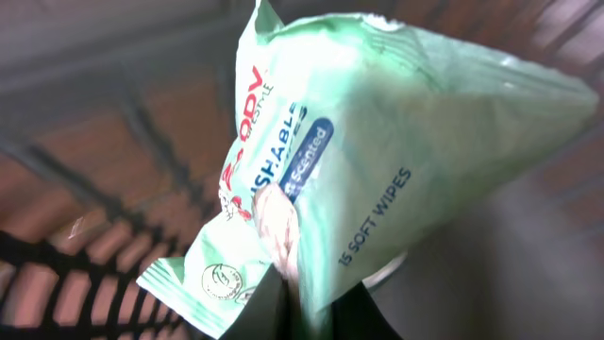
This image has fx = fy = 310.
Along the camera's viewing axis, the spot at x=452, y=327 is 290 mm out.
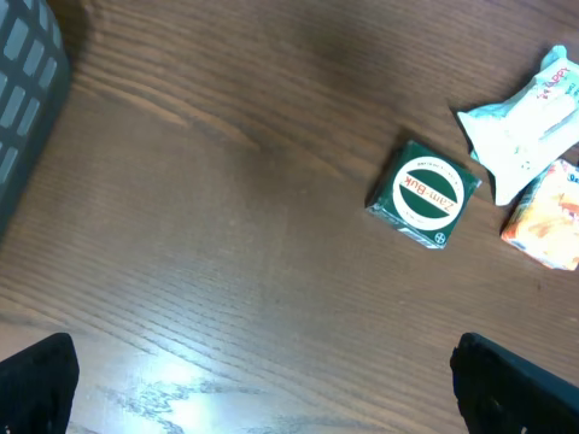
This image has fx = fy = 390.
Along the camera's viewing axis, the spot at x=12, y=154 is 248 mm out.
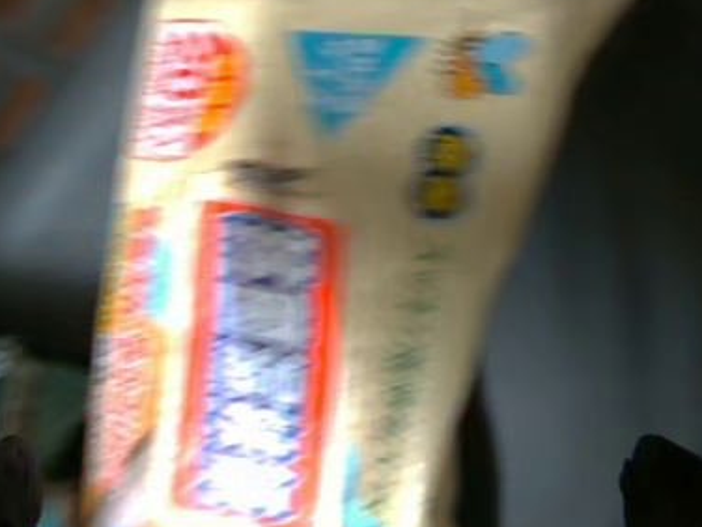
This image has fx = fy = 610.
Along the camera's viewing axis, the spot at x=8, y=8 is 155 mm out.
